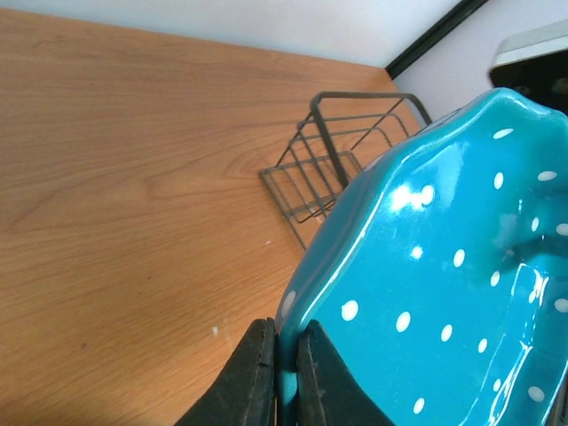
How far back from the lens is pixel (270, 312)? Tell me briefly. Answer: Seen from the camera, pixel (270, 312) lies at a depth of 0.342 meters.
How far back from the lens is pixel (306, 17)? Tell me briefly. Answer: Seen from the camera, pixel (306, 17) lies at a depth of 0.537 meters.
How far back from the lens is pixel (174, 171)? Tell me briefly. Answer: Seen from the camera, pixel (174, 171) lies at a depth of 0.346 meters.
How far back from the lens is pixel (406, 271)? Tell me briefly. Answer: Seen from the camera, pixel (406, 271) lies at a depth of 0.126 meters.
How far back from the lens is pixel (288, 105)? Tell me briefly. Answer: Seen from the camera, pixel (288, 105) lies at a depth of 0.518 meters.
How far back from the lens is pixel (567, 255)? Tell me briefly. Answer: Seen from the camera, pixel (567, 255) lies at a depth of 0.172 meters.
